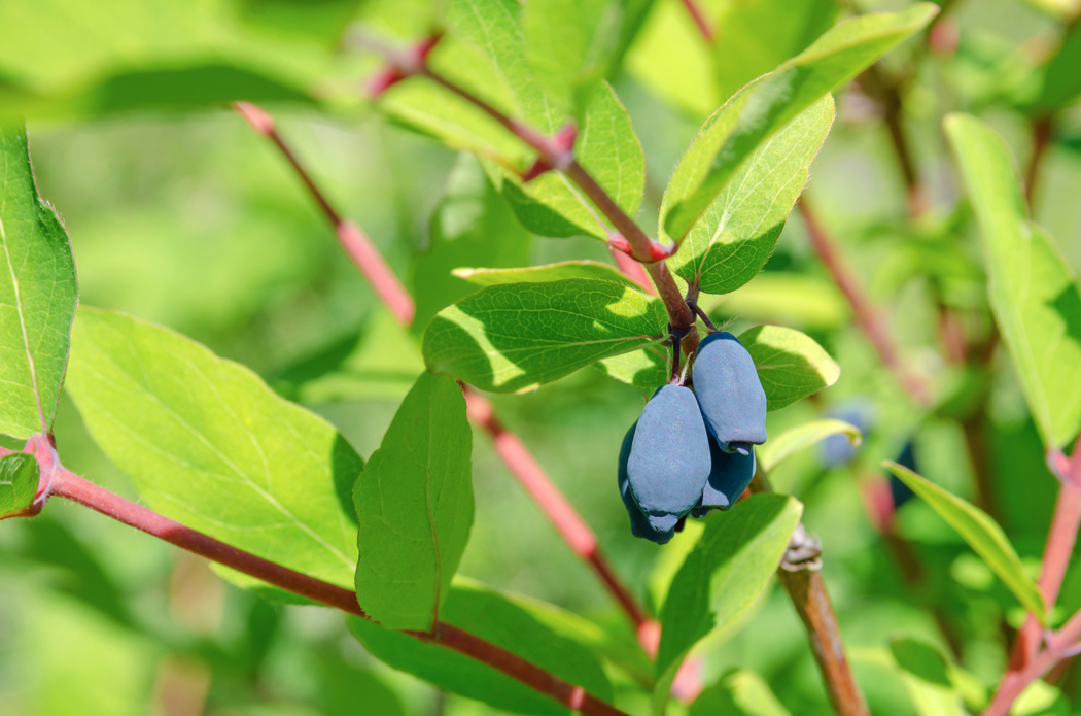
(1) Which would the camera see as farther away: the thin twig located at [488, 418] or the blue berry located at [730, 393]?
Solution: the thin twig
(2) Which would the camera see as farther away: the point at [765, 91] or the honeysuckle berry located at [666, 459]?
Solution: the honeysuckle berry located at [666, 459]
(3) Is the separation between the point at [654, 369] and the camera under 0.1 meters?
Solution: no
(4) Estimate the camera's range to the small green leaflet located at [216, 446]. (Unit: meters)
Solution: 0.169 meters
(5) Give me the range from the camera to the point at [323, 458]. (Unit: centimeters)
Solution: 16.9 centimeters
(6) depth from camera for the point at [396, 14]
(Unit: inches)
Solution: 7.3 inches
